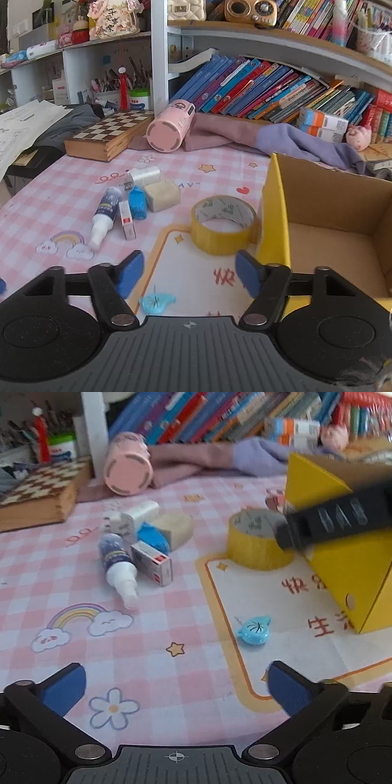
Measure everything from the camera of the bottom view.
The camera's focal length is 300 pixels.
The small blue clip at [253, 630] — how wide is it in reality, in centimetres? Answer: 3.0 cm
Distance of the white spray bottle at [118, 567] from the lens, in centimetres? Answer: 30.6 cm
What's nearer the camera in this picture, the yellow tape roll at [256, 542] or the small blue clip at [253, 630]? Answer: the small blue clip
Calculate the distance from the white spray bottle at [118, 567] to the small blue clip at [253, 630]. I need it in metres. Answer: 0.151 m
